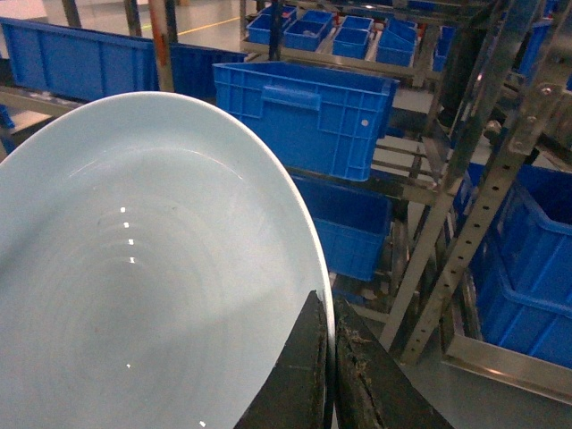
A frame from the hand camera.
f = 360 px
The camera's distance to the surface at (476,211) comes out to seven hundred seventy-nine millimetres.
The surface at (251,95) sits six hundred sixty-five millimetres from the camera.
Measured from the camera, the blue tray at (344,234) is one thousand sixty-eight millimetres away.
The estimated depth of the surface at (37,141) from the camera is one hundred forty-two millimetres.
